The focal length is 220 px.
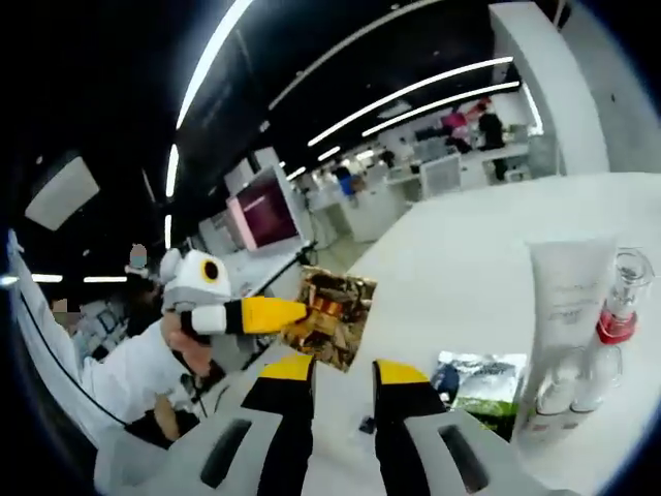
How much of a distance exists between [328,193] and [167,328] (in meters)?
3.12

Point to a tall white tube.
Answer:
[566,310]

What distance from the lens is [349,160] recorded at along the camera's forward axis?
3.90 metres

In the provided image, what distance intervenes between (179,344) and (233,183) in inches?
142.72

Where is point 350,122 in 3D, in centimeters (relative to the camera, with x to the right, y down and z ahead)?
(12.0, -255.4, 357.1)

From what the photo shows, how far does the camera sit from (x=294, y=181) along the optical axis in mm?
4345

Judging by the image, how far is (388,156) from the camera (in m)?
3.63

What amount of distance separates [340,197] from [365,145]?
5.337 ft

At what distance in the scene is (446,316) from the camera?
312 millimetres

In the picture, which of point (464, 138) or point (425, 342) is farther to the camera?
point (464, 138)

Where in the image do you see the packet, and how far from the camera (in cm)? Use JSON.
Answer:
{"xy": [333, 316], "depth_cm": 13.7}

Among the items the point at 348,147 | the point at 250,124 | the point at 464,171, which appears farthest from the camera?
the point at 348,147

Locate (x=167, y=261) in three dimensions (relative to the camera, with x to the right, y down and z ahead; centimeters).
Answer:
(-19.5, 0.4, 18.4)

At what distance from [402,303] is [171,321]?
0.37m

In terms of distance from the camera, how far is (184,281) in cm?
17.2

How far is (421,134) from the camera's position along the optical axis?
326.2 centimetres

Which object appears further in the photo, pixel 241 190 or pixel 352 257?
pixel 352 257

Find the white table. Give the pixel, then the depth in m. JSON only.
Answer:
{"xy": [465, 258], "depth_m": 0.427}

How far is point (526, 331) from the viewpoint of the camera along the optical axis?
20.2cm

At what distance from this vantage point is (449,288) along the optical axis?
370mm

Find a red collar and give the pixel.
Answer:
[617,329]
